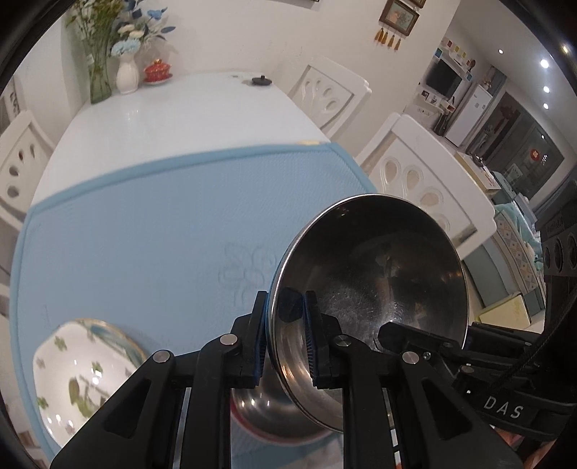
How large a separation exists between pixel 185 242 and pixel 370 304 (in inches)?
9.53

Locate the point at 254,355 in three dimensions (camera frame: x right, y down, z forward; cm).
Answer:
(-1.1, 4.2, 7.3)

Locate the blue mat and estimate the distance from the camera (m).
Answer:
(152, 224), 0.278 m

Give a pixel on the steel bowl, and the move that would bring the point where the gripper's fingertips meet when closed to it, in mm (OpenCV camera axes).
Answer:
(371, 289), offset (60, -2, 12)

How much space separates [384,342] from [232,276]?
0.201m

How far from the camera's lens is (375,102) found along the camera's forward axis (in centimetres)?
111.6

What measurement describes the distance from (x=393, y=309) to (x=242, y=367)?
118 mm

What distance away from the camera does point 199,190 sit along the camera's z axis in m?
0.328

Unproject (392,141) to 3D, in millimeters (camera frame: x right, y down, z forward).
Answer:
(258, -239, 451)

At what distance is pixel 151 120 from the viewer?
42.7 cm

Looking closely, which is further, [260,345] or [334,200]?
[334,200]

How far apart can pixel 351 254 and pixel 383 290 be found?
3.7 centimetres

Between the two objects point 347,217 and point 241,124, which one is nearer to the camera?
point 347,217

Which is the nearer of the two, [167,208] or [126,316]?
[126,316]

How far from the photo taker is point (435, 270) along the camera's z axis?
127mm

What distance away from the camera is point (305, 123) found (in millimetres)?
551

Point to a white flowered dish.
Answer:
(79, 375)

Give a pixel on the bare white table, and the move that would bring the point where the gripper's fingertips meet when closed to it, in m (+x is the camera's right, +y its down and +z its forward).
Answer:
(173,123), offset (-0.273, -0.322, 0.303)

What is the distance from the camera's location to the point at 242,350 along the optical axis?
74 millimetres

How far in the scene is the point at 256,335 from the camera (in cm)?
8.2

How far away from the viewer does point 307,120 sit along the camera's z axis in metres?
0.565
